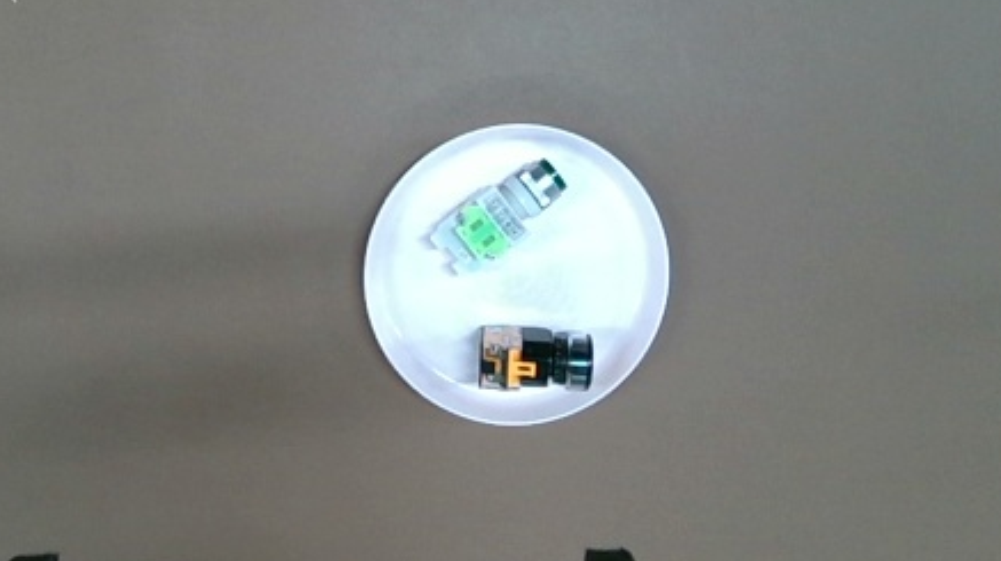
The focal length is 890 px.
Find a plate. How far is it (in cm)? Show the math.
Pixel: (587, 271)
Edge pixels: (365, 274), (667, 274)
Apparent size = 667 - 365 = 302 px
True size ~ 18.3 cm
Distance from the camera = focal length * true size / apparent size = 890 * 18.3 / 302 = 53.9 cm
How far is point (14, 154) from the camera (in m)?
0.539
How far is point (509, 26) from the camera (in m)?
0.530
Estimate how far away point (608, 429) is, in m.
0.563
